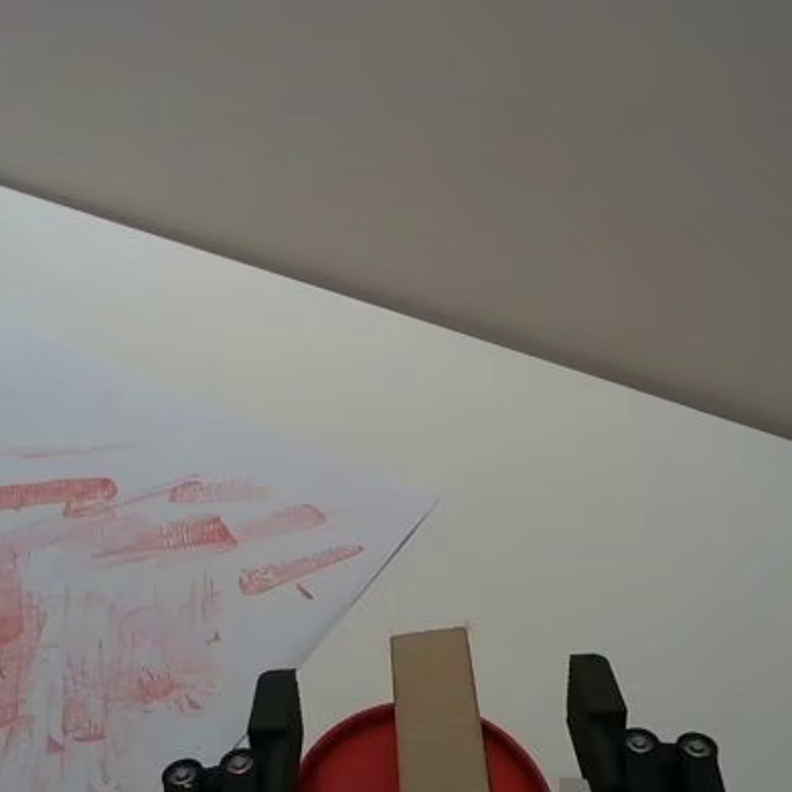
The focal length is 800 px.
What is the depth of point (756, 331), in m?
0.347
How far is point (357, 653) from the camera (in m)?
0.232
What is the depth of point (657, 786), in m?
0.141
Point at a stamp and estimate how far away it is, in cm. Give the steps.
Position in the image: (440, 740)
Edges: (398, 750), (482, 738)
Span in the image = √((482 − 398)² + (750 − 738)²) = 85 px
Actual span ≈ 1.5 cm
Depth = focal length × actual span / span in the image = 800 × 1.5 / 85 = 14.1 cm
